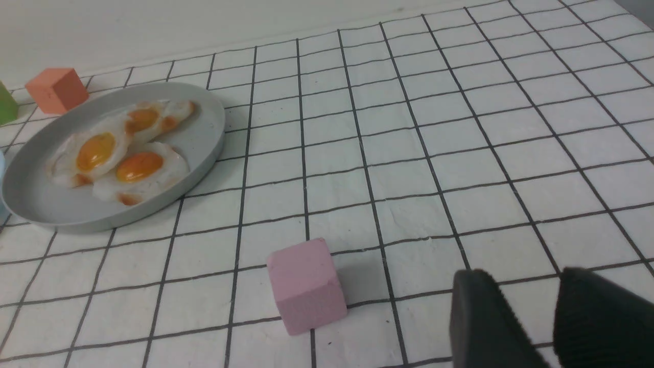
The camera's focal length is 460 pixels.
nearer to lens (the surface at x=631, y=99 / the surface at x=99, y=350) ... the surface at x=99, y=350
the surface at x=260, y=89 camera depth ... 46.3 cm
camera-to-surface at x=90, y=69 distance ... 54.8 cm
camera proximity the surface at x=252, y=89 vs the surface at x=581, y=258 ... the surface at x=581, y=258
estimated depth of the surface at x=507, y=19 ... 48.5 cm
